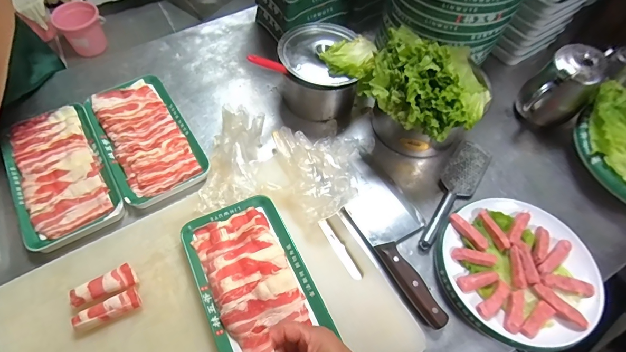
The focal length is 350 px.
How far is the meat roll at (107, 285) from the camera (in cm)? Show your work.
Edges: (70, 304), (135, 272)
True size: about 9.1 cm
Size in the image = sqrt((135 - 70)^2 + (304 - 272)^2) = 72 px
Depth = focal length * true size / size in the image = 350 * 9.1 / 72 = 44.2 cm
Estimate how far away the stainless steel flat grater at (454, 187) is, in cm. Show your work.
Edges: (477, 144), (422, 250)
True size: about 18.1 cm
Size in the image = sqrt((477 - 422)^2 + (250 - 144)^2) = 119 px
Depth = focal length * true size / size in the image = 350 * 18.1 / 119 = 53.2 cm
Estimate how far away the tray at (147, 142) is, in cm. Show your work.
Edges: (122, 84), (173, 194)
True size: about 19.9 cm
Size in the image = sqrt((173 - 122)^2 + (194 - 84)^2) = 121 px
Depth = focal length * true size / size in the image = 350 * 19.9 / 121 = 57.6 cm
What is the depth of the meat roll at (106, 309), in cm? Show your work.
Edges: (72, 327), (139, 296)
True size: about 9.0 cm
Size in the image = sqrt((139 - 72)^2 + (327 - 296)^2) = 74 px
Depth = focal length * true size / size in the image = 350 * 9.0 / 74 = 42.6 cm
